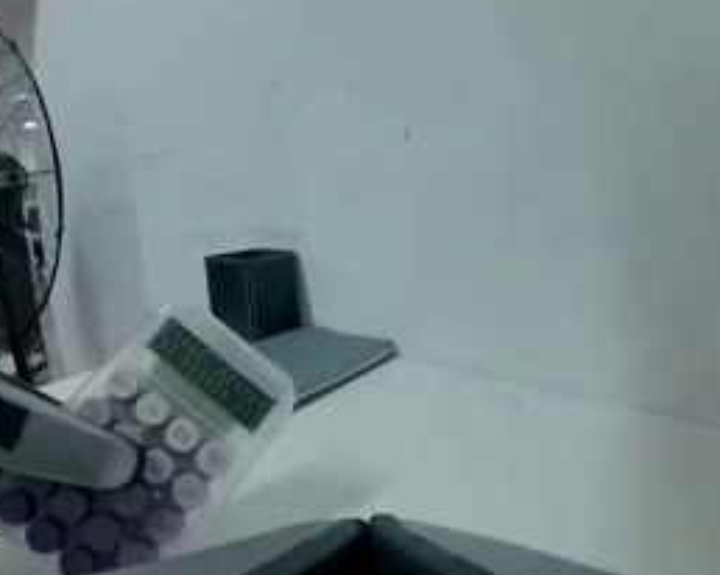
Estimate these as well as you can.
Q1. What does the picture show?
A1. A calculator with round buttons is held up by a gripper over a white surface, with a dark open box and a flat grey object near a pale wall and part of a fan at the left.

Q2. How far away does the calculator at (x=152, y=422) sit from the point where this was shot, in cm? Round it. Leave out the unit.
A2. 18

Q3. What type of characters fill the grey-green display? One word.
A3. Digits

